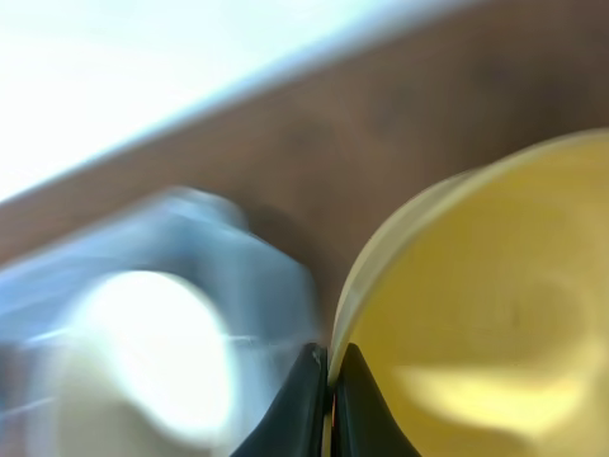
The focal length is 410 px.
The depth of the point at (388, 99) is 35 cm.
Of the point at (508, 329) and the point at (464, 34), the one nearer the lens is the point at (508, 329).
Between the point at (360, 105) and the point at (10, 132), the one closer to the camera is the point at (360, 105).
